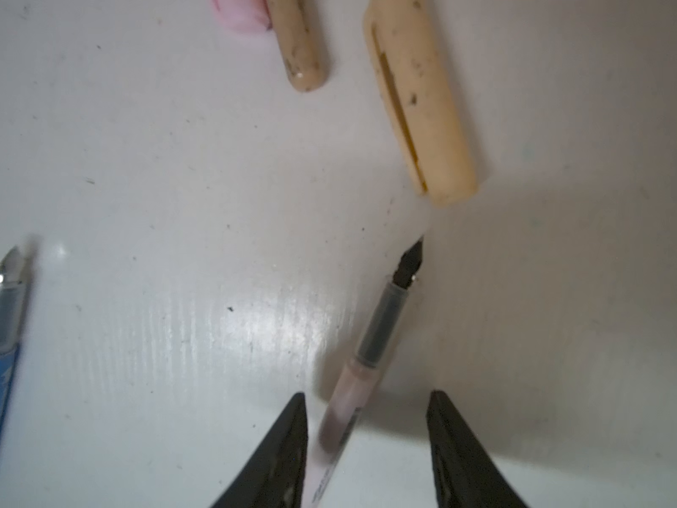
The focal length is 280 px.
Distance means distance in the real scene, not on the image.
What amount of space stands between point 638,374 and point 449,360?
0.06 metres

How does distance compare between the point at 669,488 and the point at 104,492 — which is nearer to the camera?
the point at 669,488

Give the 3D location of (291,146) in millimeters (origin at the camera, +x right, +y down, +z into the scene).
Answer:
(-14, -31, 89)

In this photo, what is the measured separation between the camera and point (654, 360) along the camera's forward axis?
0.08 meters

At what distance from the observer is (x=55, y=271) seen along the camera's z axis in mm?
118

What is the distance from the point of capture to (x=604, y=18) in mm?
66

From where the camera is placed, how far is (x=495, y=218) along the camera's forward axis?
8.1 cm

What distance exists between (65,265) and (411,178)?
0.13 metres

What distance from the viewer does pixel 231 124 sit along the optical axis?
0.09 metres

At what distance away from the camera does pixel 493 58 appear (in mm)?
73

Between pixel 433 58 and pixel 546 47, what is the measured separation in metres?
0.03

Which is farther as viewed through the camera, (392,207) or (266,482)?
(392,207)

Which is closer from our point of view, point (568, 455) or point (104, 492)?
point (568, 455)

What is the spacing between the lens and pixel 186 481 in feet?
0.41

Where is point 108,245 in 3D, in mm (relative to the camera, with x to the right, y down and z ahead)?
(-81, -3, 111)

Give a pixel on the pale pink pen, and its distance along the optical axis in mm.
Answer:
(375, 343), 93 mm

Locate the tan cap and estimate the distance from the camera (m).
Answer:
[420, 105], 0.071 m

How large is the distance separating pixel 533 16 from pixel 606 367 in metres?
0.10

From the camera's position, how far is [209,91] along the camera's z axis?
9.2cm
